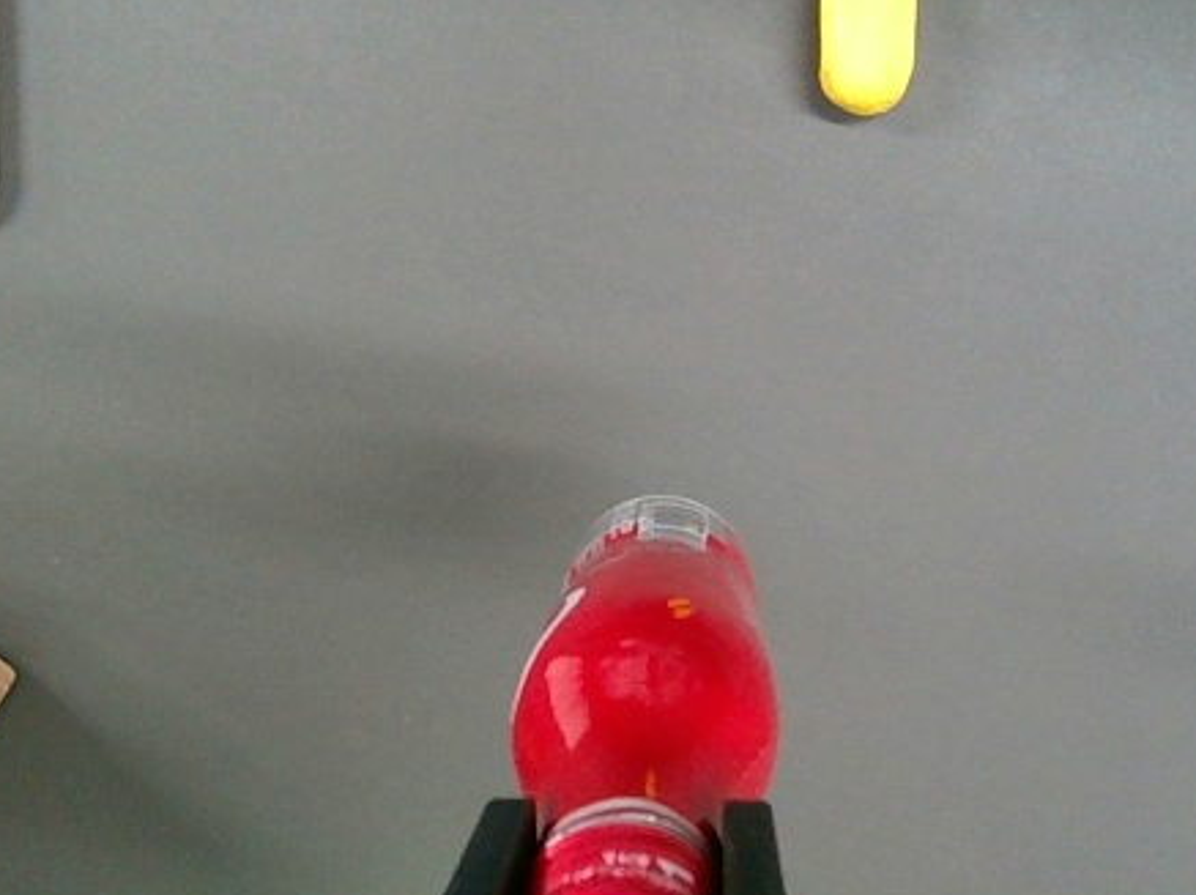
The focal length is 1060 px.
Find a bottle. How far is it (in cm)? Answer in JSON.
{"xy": [647, 696], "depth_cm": 16.2}
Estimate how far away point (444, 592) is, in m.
0.60
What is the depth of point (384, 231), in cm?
53.9
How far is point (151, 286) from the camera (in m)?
0.56
